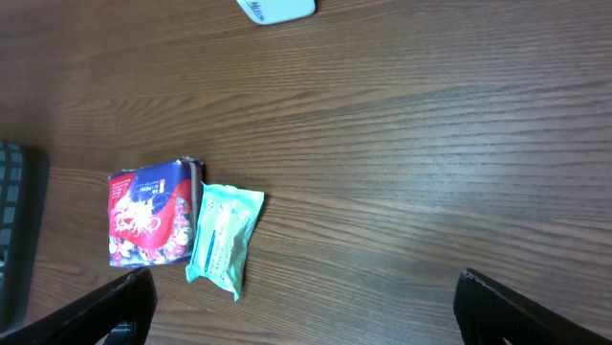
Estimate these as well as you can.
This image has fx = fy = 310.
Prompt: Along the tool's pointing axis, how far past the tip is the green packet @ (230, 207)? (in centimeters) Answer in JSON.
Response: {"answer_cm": 24.5}

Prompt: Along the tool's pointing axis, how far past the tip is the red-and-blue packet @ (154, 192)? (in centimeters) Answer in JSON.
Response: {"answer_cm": 25.9}

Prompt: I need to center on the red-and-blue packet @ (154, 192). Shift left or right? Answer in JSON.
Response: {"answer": "left"}

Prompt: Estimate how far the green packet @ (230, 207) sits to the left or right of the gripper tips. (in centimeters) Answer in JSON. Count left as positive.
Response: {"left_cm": 8.7}

